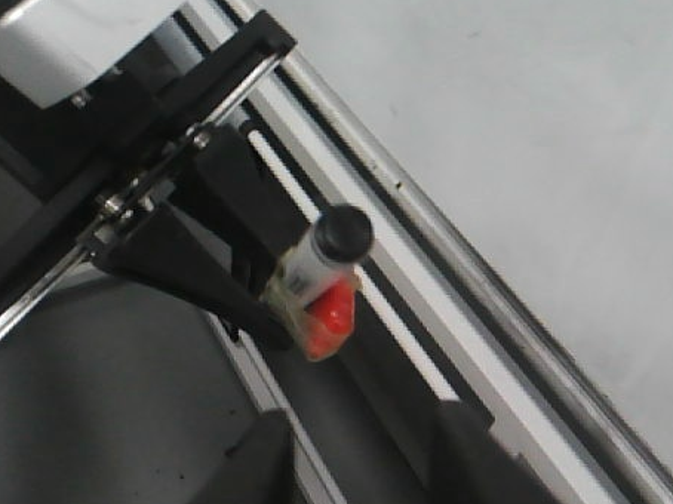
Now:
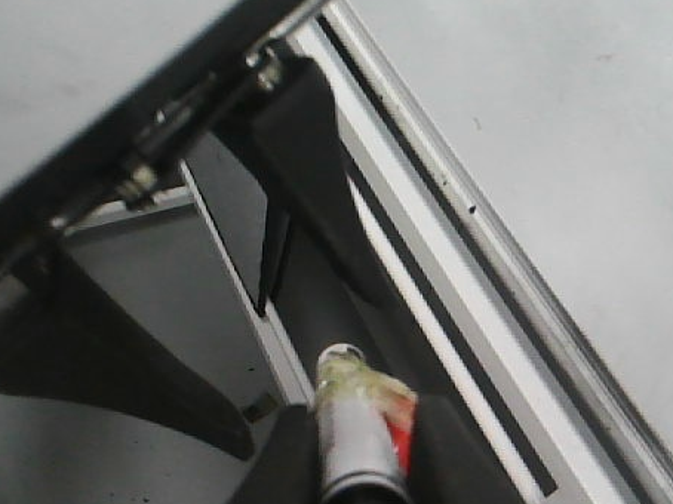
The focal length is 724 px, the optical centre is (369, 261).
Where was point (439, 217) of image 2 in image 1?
[374, 200]
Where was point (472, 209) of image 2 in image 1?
[398, 185]
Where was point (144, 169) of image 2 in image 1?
moved
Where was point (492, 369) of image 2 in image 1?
[432, 326]
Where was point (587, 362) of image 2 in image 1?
[501, 296]
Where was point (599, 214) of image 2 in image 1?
[490, 164]
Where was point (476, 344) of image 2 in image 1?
[416, 307]
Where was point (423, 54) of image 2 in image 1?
[343, 60]
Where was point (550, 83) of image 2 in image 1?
[440, 64]
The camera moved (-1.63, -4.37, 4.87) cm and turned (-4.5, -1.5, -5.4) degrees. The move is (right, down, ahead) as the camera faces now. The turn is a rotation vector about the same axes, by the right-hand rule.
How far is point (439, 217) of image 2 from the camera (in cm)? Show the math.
In image 1: (374, 200)
Lens distortion: small
Corrected for the turn = (374, 200) rotated by (4.5, 1.5, 5.4) degrees = (402, 144)
Shift in y = 144 - 217 = -73 px
Pixels from centre = 144 - 261 = -117 px
Depth = (focal length × move down - pixels from centre × move ahead) / shift = (724 × (-4.37) - (-117) × 4.87) / (-73) = (-3163.88 - (-569.79)) / (-73) = -2594.09 / (-73) = 35.5 cm
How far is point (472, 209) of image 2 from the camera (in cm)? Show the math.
In image 1: (398, 185)
Lens distortion: small
Corrected for the turn = (398, 185) rotated by (4.5, 1.5, 5.4) degrees = (427, 131)
Shift in y = 131 - 209 = -78 px
Pixels from centre = 131 - 261 = -130 px
Depth = (focal length × move down - pixels from centre × move ahead) / shift = (724 × (-4.37) - (-130) × 4.87) / (-78) = (-3163.88 - (-633.1)) / (-78) = -2530.78 / (-78) = 32.4 cm
